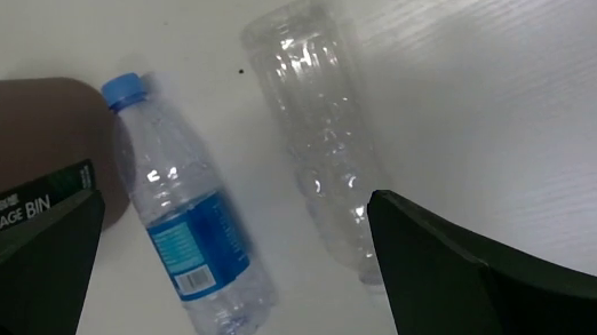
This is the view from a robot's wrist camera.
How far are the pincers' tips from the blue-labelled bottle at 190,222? 19.7 cm
